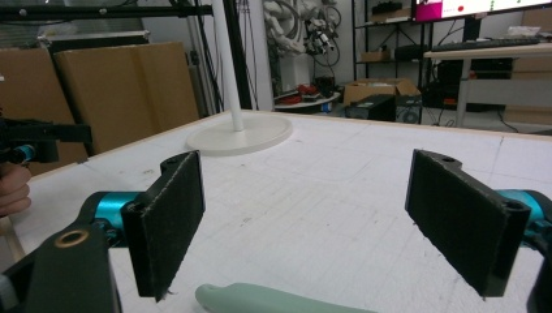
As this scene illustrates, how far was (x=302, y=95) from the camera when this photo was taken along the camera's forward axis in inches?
120.34

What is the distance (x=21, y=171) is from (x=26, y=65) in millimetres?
1607

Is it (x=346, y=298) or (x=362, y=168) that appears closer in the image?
(x=346, y=298)

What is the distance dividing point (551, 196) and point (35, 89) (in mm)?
2064

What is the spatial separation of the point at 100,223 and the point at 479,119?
2.557 meters

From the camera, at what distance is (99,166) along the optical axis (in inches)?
19.98

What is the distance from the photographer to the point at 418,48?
2.594 meters

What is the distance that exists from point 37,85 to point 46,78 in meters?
0.058

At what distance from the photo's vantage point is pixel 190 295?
21.3 cm

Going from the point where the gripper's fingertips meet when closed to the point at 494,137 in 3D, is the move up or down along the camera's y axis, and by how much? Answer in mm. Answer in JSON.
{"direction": "up", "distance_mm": 32}

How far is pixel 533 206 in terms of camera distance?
2.73 inches

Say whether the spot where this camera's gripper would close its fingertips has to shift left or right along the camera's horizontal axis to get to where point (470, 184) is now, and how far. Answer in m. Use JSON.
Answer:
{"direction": "right", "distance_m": 0.042}

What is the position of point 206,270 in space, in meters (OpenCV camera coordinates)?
(-0.058, 0.095, 0.234)

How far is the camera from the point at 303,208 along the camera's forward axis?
0.301 meters

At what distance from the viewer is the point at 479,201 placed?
0.230 feet

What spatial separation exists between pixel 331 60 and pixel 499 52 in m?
2.305

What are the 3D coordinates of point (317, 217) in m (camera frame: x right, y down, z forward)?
(0.041, 0.061, 0.283)

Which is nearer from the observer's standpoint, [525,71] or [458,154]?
[458,154]

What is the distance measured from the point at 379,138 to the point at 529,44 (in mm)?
1323

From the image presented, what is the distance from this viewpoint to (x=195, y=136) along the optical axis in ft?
1.853

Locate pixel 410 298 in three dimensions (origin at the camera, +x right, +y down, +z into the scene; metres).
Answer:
(0.090, 0.094, 0.187)

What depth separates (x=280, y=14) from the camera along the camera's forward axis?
275.7 centimetres

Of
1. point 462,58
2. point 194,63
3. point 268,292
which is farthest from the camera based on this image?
point 194,63

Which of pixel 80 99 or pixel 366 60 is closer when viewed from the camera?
pixel 80 99

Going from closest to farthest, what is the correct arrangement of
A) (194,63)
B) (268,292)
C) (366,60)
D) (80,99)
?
(268,292) < (80,99) < (194,63) < (366,60)

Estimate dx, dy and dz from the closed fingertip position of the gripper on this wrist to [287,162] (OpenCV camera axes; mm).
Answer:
(8, 3, 304)

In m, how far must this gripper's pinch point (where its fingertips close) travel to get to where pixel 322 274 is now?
0.135
